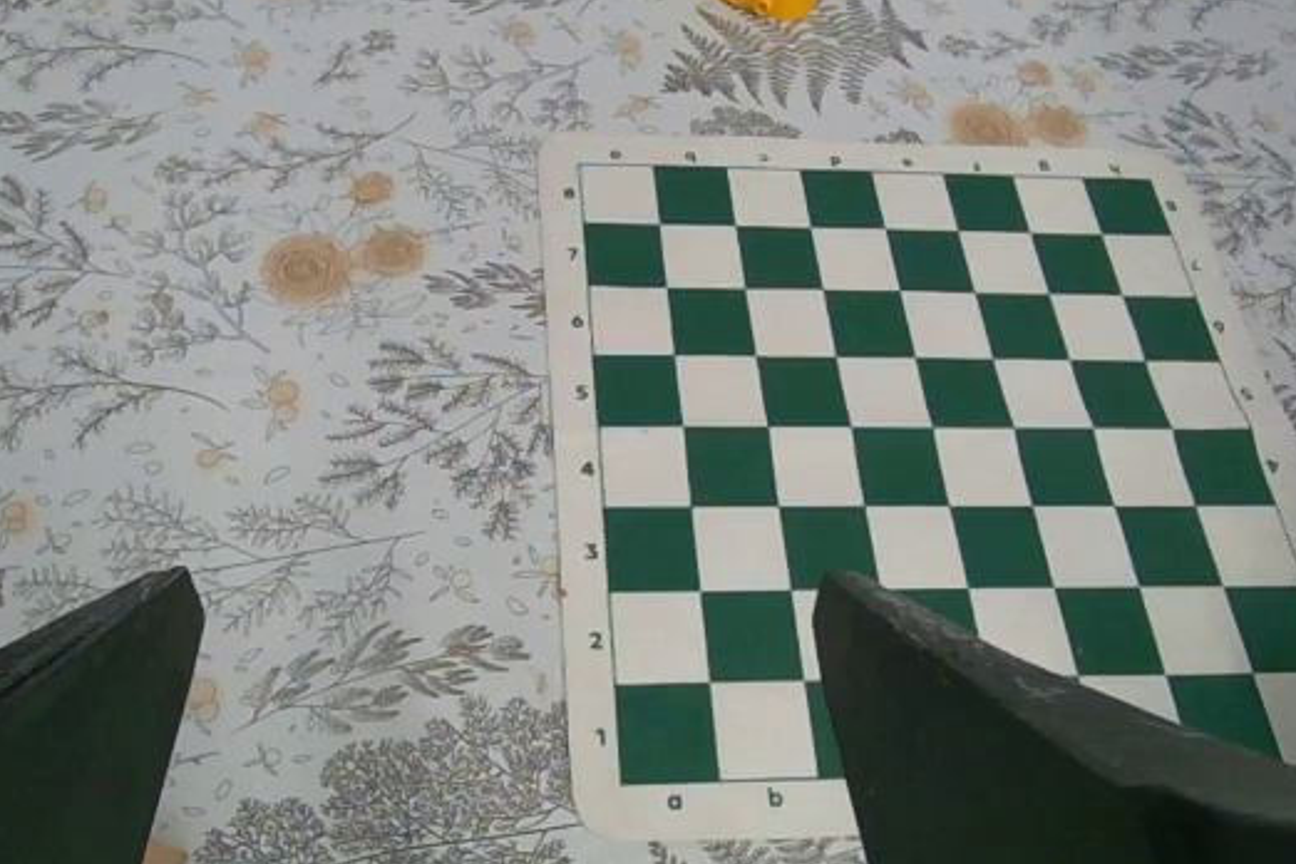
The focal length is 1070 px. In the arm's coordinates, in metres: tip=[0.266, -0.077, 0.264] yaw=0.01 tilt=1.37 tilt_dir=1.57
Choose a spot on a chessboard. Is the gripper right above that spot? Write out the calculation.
Chessboard: pixel (907, 373)
Going straight down, the gripper lands at: (459, 859)
Offset right in the picture ≈ 0.194 m
Offset up in the picture ≈ 0.208 m
Picture right, in the arm's axes = (cos(yaw), sin(yaw)) = (cos(0.01), sin(0.01)) = (1.000, 0.010)
Picture up, in the arm's axes = (-sin(yaw), cos(yaw)) = (-0.010, 1.000)
Move = offset right × picture right + offset up × picture up = 0.194 × (1.000, 0.010) + 0.208 × (-0.010, 1.000) = (0.192, 0.210) m
Target = tip + move = (0.266, -0.077) + (0.192, 0.210) = (0.458, 0.133) m
Distance to move = √(0.192² + 0.210²) = 0.285 m
Lined up (within 0.02 m)? 0.285 ≥ 0.02, so no
